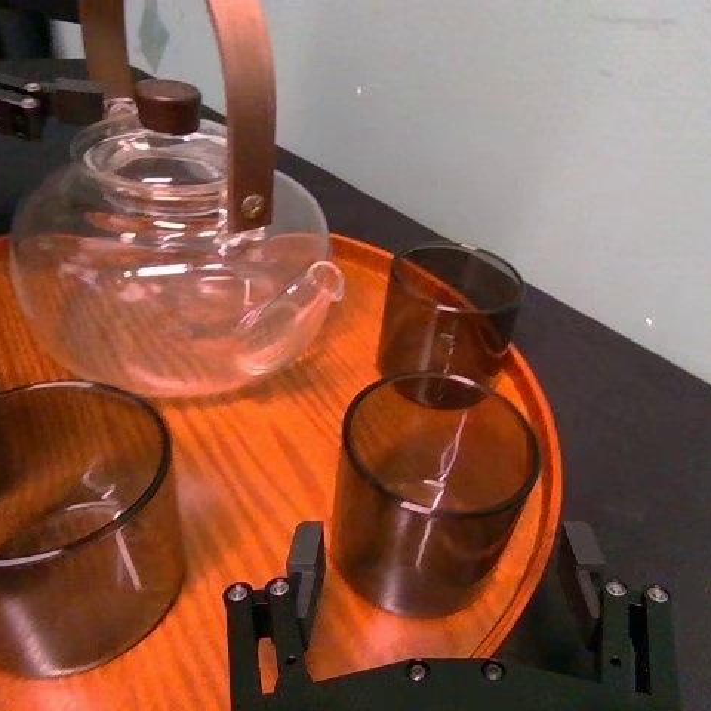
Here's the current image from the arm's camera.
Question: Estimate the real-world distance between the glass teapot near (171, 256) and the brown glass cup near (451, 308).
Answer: Approx. 0.118 m.

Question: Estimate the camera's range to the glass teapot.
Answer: Approx. 0.229 m.

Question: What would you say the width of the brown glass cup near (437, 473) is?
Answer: Approx. 0.059 m.

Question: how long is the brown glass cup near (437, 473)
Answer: Approx. 0.083 m.

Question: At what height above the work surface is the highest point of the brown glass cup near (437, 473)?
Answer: Approx. 0.063 m.

